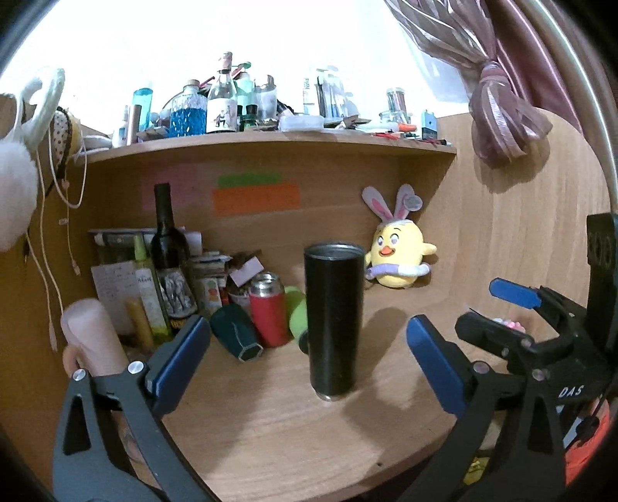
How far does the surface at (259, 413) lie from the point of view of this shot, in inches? 10
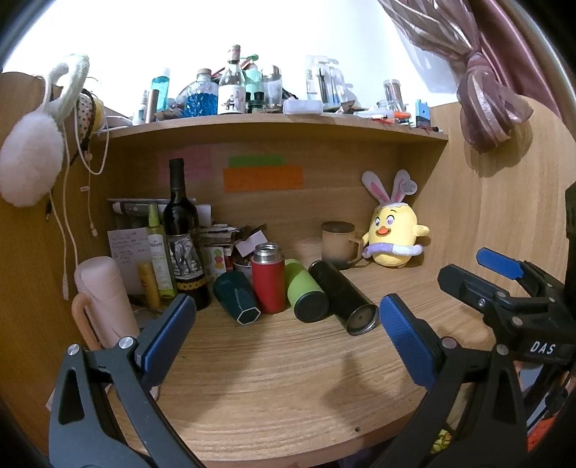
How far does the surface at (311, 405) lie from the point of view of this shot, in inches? 8
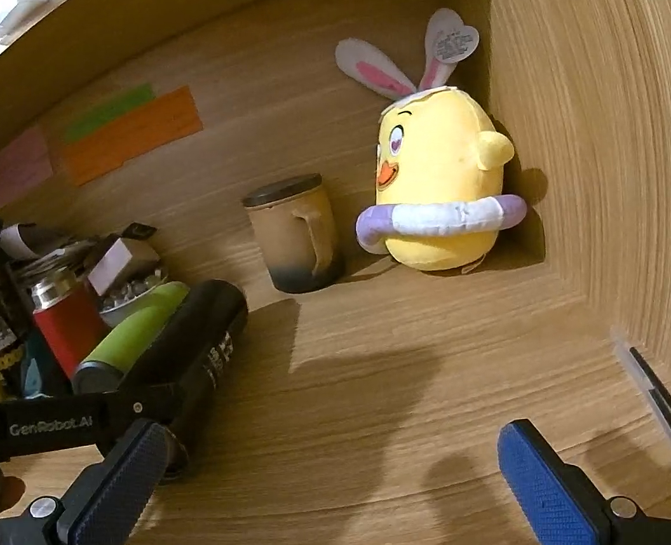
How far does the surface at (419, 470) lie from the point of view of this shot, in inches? 7
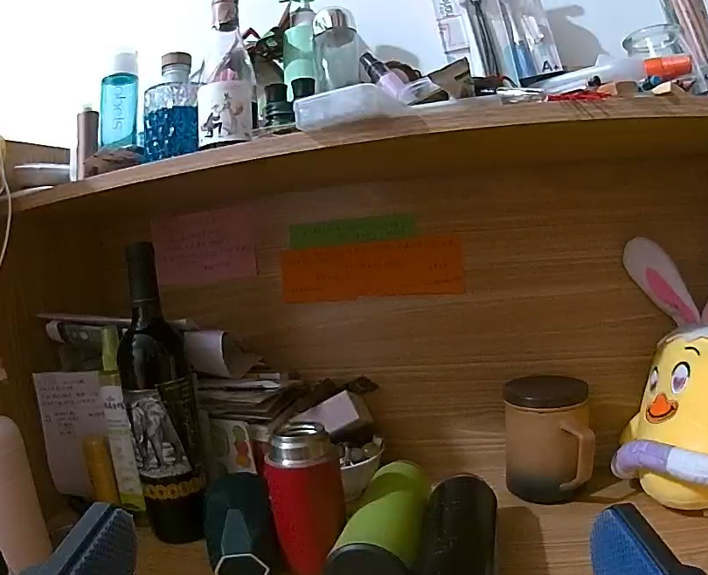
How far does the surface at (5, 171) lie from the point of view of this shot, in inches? 19
